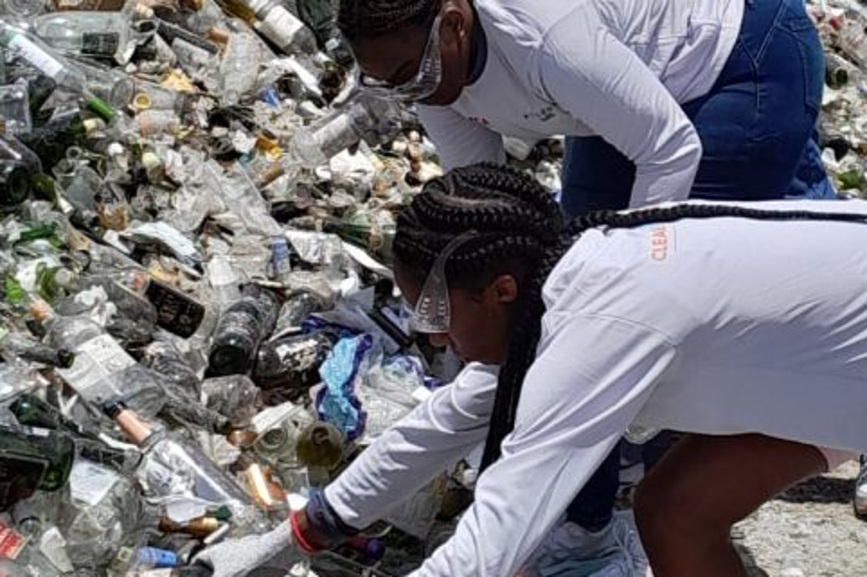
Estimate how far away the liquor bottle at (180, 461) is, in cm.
450.0
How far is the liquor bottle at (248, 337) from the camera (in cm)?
513.3
